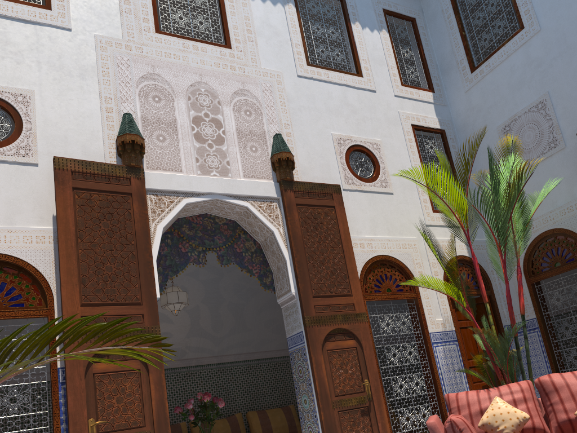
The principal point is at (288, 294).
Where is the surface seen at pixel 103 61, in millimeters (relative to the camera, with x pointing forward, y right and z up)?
(3614, -1355, 1704)

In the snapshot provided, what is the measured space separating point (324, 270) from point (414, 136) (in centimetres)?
200

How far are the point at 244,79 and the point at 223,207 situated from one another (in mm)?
1190

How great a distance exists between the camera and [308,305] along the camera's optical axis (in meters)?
3.75

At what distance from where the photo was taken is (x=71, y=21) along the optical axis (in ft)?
11.8

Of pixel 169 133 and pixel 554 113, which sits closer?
pixel 169 133

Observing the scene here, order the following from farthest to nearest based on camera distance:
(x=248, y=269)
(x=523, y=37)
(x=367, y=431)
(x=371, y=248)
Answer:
(x=523, y=37) > (x=371, y=248) > (x=248, y=269) > (x=367, y=431)

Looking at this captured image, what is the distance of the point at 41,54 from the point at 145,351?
7.21 feet

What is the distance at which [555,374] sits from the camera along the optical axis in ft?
10.2

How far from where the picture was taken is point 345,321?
12.7 feet

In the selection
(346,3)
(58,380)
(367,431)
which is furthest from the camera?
(346,3)

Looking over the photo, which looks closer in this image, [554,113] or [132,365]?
[132,365]

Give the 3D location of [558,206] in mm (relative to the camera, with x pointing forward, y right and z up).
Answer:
(4317, 2358, 773)

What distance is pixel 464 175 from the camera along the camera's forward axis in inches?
163

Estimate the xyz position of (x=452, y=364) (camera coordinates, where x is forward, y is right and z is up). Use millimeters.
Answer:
(4324, 1439, -613)

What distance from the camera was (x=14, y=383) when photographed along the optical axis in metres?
4.80

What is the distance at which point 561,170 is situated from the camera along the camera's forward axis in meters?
4.28

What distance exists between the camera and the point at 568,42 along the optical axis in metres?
4.19

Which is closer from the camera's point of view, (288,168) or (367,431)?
(367,431)

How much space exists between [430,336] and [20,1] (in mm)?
4038

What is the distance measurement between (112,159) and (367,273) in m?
2.19

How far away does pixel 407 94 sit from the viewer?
5.09m

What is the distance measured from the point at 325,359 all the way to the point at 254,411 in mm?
2255
